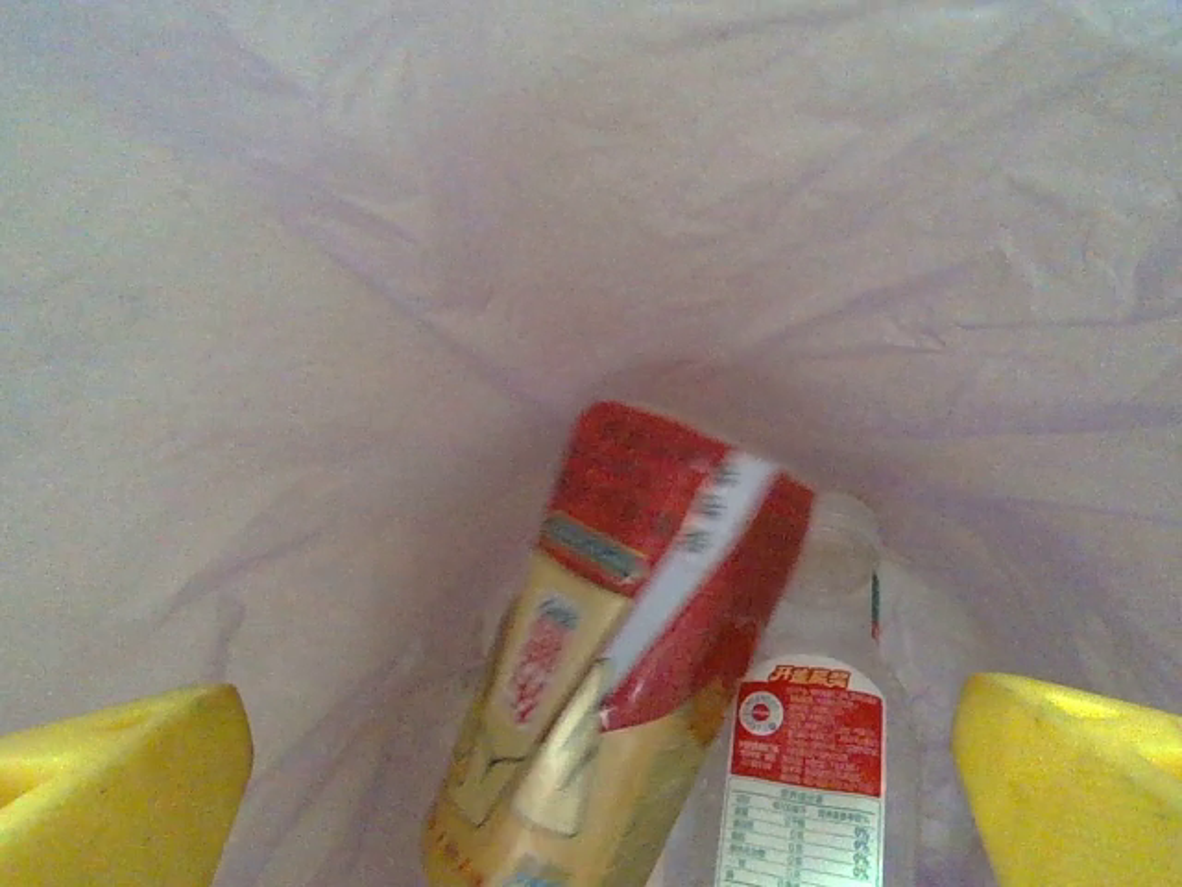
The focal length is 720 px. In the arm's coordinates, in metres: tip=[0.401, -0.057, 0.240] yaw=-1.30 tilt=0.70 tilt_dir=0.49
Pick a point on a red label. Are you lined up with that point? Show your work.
Red label: pixel (610, 703)
Where the gripper would land if lowered vertically: (668, 670)
Gap right in the picture ≈ -0.016 m
Gap up in the picture ≈ -0.008 m
Picture right, in the arm's axes = (cos(yaw), sin(yaw)) = (cos(-1.30), sin(-1.30)) = (0.267, -0.964)
Picture up, in the arm's axes = (-sin(yaw), cos(yaw)) = (0.964, 0.267)
Move = gap right * picture right + gap up * picture up = -0.016 * (0.267, -0.964) + (-0.008) * (0.964, 0.267) = (-0.012, 0.013) m
Target = tip + move = (0.401, -0.057) + (-0.012, 0.013) = (0.389, -0.044) m
Distance to move = sqrt((-0.012)^2 + 0.013^2) = 0.018 m
Lined up (within 0.02 m)? 0.018 < 0.02, so yes
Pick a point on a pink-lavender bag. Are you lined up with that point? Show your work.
Pink-lavender bag: pixel (554, 222)
Where the gripper would land if lowered vertically: (668, 670)
Gap right in the picture ≈ -0.011 m
Gap up in the picture ≈ 0.082 m
Picture right, in the arm's axes = (cos(yaw), sin(yaw)) = (cos(-1.30), sin(-1.30)) = (0.267, -0.964)
Picture up, in the arm's axes = (-sin(yaw), cos(yaw)) = (0.964, 0.267)
Move = gap right * picture right + gap up * picture up = -0.011 * (0.267, -0.964) + 0.082 * (0.964, 0.267) = (0.076, 0.032) m
Target = tip + move = (0.401, -0.057) + (0.076, 0.032) = (0.477, -0.025) m
Distance to move = sqrt(0.076^2 + 0.032^2) = 0.082 m
Lined up (within 0.02 m)? 0.082 >= 0.02, so no
